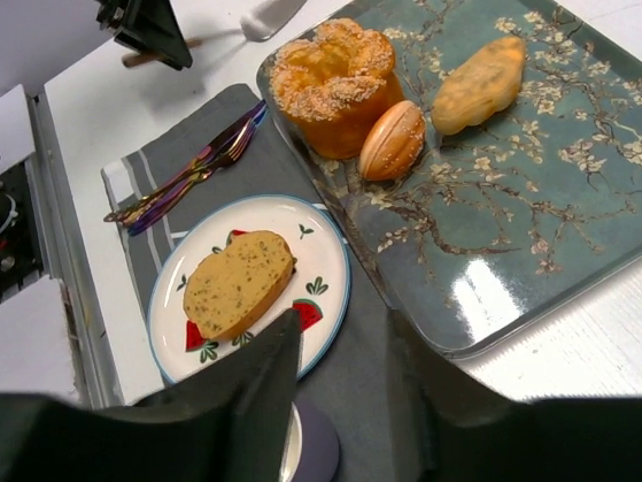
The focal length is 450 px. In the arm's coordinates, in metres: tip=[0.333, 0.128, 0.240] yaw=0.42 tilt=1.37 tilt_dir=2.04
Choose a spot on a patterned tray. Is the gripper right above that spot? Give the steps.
Patterned tray: pixel (531, 205)
Going straight down, the gripper lands at: (428, 423)
Offset right in the image ≈ 0.100 m
Offset up in the image ≈ 0.174 m
Image right, in the arm's axes = (cos(yaw), sin(yaw)) = (cos(0.42), sin(0.42)) = (0.913, 0.408)
Image up, in the arm's axes = (-sin(yaw), cos(yaw)) = (-0.408, 0.913)
Move = offset right × image right + offset up × image up = 0.100 × (0.913, 0.408) + 0.174 × (-0.408, 0.913) = (0.020, 0.200) m
Target = tip + move = (0.333, 0.128) + (0.020, 0.200) = (0.353, 0.328) m
Distance to move = √(0.020² + 0.200²) = 0.201 m
Lined up (within 0.02 m)? 0.201 ≥ 0.02, so no
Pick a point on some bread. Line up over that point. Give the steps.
Bread: pixel (236, 285)
Going straight down, the gripper lands at: (428, 423)
Offset right in the image ≈ -0.163 m
Offset up in the image ≈ 0.120 m
Image right, in the arm's axes = (cos(yaw), sin(yaw)) = (cos(0.42), sin(0.42)) = (0.913, 0.408)
Image up, in the arm's axes = (-sin(yaw), cos(yaw)) = (-0.408, 0.913)
Move = offset right × image right + offset up × image up = -0.163 × (0.913, 0.408) + 0.120 × (-0.408, 0.913) = (-0.198, 0.043) m
Target = tip + move = (0.333, 0.128) + (-0.198, 0.043) = (0.135, 0.171) m
Distance to move = √((-0.198)² + 0.043²) = 0.203 m
Lined up before the move (within 0.02 m)? 0.203 ≥ 0.02, so no
